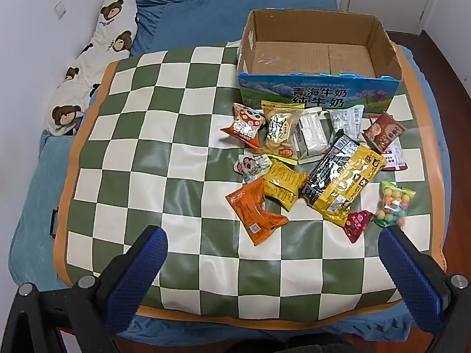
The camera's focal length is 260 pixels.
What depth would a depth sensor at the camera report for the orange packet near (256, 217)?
18.1 inches

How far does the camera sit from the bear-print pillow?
43.6 inches

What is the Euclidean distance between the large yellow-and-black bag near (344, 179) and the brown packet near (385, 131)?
5.9 inches

